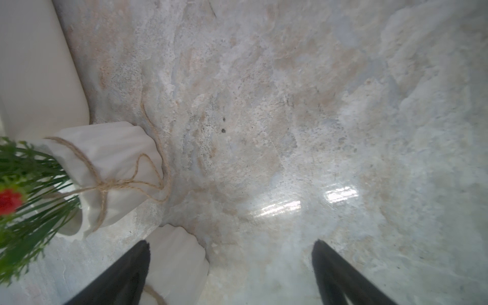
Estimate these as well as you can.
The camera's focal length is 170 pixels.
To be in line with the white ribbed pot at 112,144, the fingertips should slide 115 millimeters left.
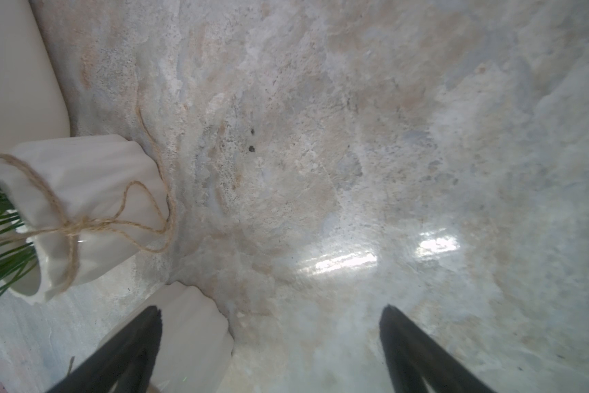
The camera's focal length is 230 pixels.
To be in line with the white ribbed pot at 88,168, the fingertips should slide 123 millimeters left.
